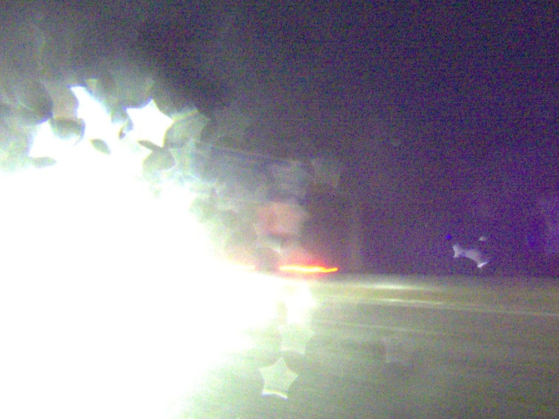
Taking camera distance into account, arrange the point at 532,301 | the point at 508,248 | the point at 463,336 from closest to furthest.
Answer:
the point at 463,336 < the point at 532,301 < the point at 508,248

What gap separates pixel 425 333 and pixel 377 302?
6.51 metres

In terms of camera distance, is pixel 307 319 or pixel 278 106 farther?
pixel 307 319

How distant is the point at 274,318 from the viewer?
1258 centimetres

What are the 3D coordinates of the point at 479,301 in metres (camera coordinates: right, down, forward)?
(5.26, 2.34, 14.09)

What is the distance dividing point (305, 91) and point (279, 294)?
17.5m

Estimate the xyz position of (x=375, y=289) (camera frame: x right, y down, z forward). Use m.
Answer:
(2.97, 2.37, 16.65)

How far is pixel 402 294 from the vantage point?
1591cm

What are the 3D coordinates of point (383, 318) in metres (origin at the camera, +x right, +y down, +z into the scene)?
(2.39, 2.40, 12.37)

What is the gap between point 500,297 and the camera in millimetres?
13826

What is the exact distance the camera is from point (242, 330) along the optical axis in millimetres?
10790

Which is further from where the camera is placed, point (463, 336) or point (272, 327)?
point (272, 327)

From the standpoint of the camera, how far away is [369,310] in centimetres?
1389

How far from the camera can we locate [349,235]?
49.6 meters

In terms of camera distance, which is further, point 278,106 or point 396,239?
point 396,239

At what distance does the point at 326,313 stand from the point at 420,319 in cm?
250

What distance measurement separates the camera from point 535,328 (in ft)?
32.4

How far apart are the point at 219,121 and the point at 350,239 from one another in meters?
47.7

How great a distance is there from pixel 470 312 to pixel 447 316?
1.20 meters

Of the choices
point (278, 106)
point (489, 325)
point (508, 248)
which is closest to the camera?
point (278, 106)

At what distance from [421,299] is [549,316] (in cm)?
383

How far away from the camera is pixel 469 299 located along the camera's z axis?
14.3m

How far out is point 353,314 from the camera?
13.1 m
